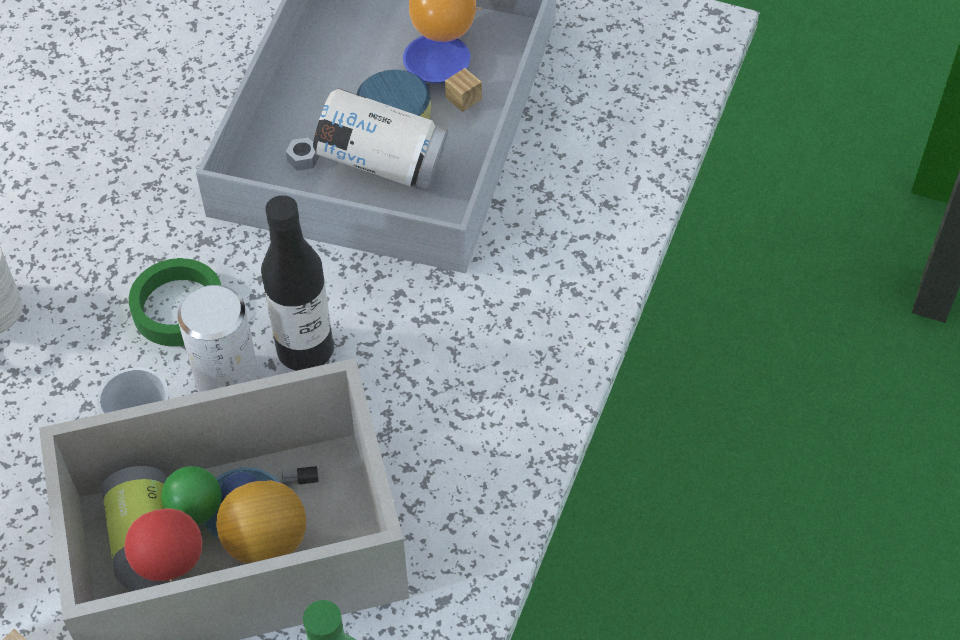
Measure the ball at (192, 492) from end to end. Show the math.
Physical size: about 5.4 cm
Opposite edges: (167, 480), (219, 505)
Apparent size = sqrt((219 - 167)^2 + (505 - 480)^2) = 58 px
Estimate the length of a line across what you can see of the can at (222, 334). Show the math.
Physical size: about 6.5 cm
Opposite edges: (184, 343), (249, 328)
Apparent size = sqrt((249 - 184)^2 + (343 - 328)^2) = 67 px
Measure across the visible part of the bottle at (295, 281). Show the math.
Physical size: about 5.8 cm
Opposite edges: (264, 287), (323, 276)
Apparent size = sqrt((323 - 264)^2 + (287 - 276)^2) = 60 px
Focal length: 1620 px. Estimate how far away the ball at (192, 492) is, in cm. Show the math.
Distance from the camera = focal length * physical size / apparent size = 1620 * 5.4 / 58 = 150.8 cm
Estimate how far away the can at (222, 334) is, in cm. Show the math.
Distance from the camera = focal length * physical size / apparent size = 1620 * 6.5 / 67 = 157.2 cm
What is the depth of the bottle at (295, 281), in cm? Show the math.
Distance from the camera = focal length * physical size / apparent size = 1620 * 5.8 / 60 = 156.6 cm
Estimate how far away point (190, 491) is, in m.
1.50
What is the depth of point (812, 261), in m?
2.58
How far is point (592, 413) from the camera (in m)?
1.65
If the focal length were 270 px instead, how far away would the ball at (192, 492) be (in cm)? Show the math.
Distance from the camera = focal length * physical size / apparent size = 270 * 5.4 / 58 = 25.1 cm
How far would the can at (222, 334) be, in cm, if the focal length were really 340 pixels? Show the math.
Distance from the camera = focal length * physical size / apparent size = 340 * 6.5 / 67 = 33.0 cm
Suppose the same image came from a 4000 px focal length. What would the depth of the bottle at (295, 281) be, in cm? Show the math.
Distance from the camera = focal length * physical size / apparent size = 4000 * 5.8 / 60 = 386.7 cm
